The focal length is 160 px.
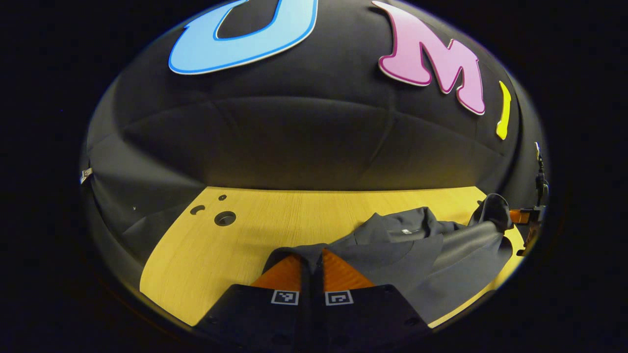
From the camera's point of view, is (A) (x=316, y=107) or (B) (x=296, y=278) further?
(A) (x=316, y=107)

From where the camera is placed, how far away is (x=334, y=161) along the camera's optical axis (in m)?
0.327

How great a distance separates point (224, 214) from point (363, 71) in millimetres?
432

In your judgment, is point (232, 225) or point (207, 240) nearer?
point (207, 240)

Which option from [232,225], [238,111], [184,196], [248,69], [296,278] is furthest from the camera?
[184,196]

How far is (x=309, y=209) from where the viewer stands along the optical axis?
354mm

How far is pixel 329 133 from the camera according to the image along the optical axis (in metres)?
0.277

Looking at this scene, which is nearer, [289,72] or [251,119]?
[289,72]

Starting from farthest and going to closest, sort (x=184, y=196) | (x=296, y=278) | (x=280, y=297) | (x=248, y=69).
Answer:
(x=184, y=196), (x=248, y=69), (x=296, y=278), (x=280, y=297)

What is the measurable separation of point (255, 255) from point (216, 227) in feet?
0.392

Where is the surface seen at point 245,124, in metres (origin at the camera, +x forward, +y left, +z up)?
(0.250, 0.123, 0.116)

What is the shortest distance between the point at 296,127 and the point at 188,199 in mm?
381

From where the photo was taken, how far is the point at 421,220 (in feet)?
0.967

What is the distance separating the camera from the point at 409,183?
0.396 meters

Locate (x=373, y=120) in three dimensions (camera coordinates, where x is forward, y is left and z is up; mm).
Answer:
(259, -112, 128)

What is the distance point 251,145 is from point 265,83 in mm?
140

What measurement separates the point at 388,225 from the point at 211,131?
42.4cm

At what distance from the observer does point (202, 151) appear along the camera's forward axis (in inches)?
11.14

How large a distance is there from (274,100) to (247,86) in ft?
0.186

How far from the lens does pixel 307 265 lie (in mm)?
107

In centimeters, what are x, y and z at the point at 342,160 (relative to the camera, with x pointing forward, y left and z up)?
(32.6, -6.1, 4.9)

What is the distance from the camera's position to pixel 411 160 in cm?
32.7

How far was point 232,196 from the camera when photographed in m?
0.375
